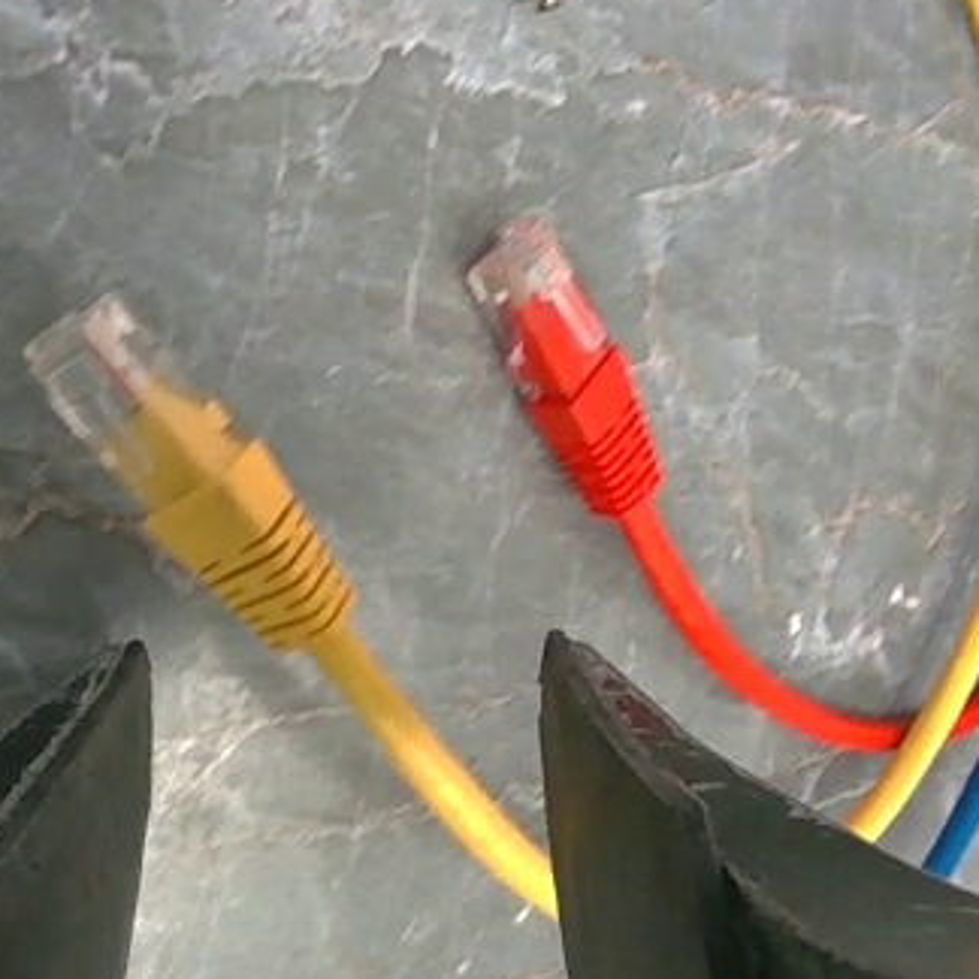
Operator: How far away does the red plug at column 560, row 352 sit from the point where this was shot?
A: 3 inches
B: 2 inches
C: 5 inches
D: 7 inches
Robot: D: 7 inches
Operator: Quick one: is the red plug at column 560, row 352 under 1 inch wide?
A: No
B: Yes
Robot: B: Yes
